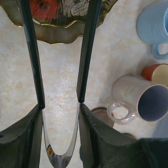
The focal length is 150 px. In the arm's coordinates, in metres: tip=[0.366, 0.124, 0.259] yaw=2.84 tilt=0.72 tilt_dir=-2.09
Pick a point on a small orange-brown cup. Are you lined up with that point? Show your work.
Small orange-brown cup: pixel (160, 73)
Going straight down, the gripper lands at: (45, 77)
Error right in the image ≈ 0.284 m
Error up in the image ≈ 0.011 m
Image right, in the arm's axes = (cos(yaw), sin(yaw)) = (cos(2.84), sin(2.84)) = (-0.955, 0.297)
Image up, in the arm's axes = (-sin(yaw), cos(yaw)) = (-0.297, -0.955)
Move = error right × image right + error up × image up = 0.284 × (-0.955, 0.297) + 0.011 × (-0.297, -0.955) = (-0.274, 0.074) m
Target = tip + move = (0.366, 0.124) + (-0.274, 0.074) = (0.092, 0.198) m
Distance to move = √((-0.274)² + 0.074²) = 0.284 m
Lined up (within 0.02 m)? 0.284 ≥ 0.02, so no
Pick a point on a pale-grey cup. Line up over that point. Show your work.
Pale-grey cup: pixel (145, 99)
Going straight down, the gripper lands at: (45, 77)
Error right in the image ≈ 0.242 m
Error up in the image ≈ -0.054 m
Image right, in the arm's axes = (cos(yaw), sin(yaw)) = (cos(2.84), sin(2.84)) = (-0.955, 0.297)
Image up, in the arm's axes = (-sin(yaw), cos(yaw)) = (-0.297, -0.955)
Move = error right × image right + error up × image up = 0.242 × (-0.955, 0.297) + (-0.054) × (-0.297, -0.955) = (-0.215, 0.123) m
Target = tip + move = (0.366, 0.124) + (-0.215, 0.123) = (0.151, 0.247) m
Distance to move = √((-0.215)² + 0.123²) = 0.248 m
Lined up already (within 0.02 m)? 0.248 ≥ 0.02, so no
